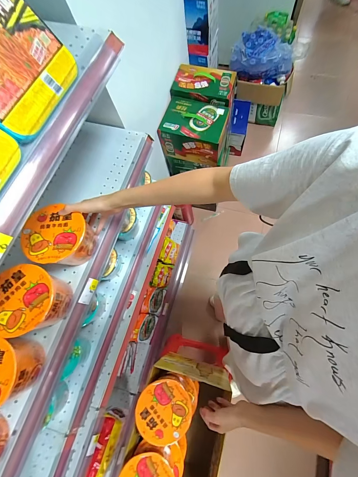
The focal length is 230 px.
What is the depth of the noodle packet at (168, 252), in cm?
125.0
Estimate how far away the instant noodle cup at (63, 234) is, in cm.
53.0
